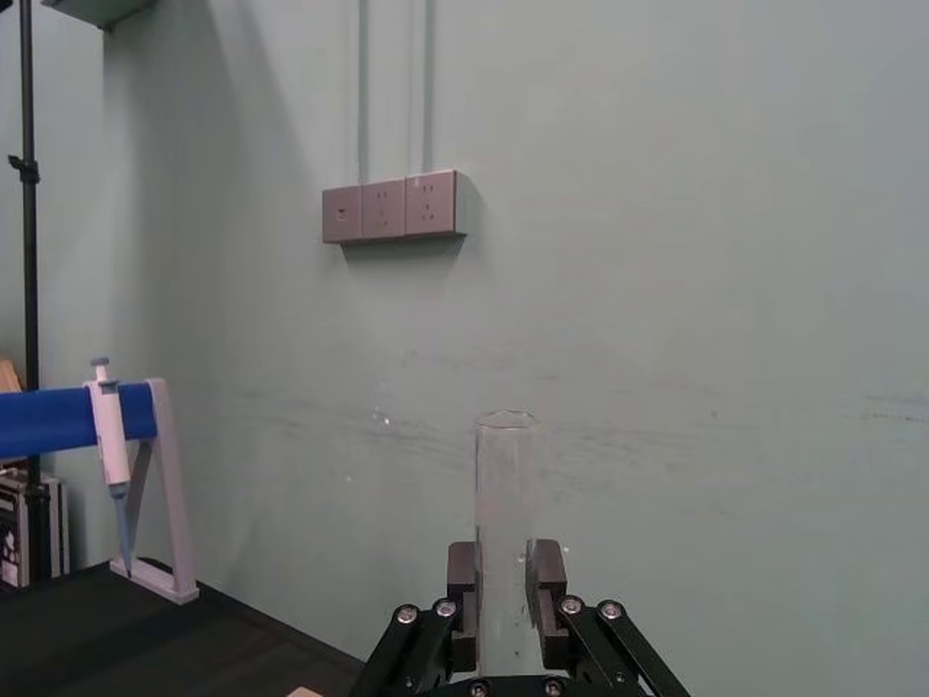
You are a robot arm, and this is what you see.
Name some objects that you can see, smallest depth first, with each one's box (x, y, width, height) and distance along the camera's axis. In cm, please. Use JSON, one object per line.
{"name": "white pipette stand", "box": [84, 359, 115, 245], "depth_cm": 65.6}
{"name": "pink wall socket", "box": [406, 170, 54, 67], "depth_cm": 82.5}
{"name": "pink wall socket", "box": [361, 179, 44, 61], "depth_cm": 87.4}
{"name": "pink wall socket", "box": [322, 186, 41, 58], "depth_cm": 91.9}

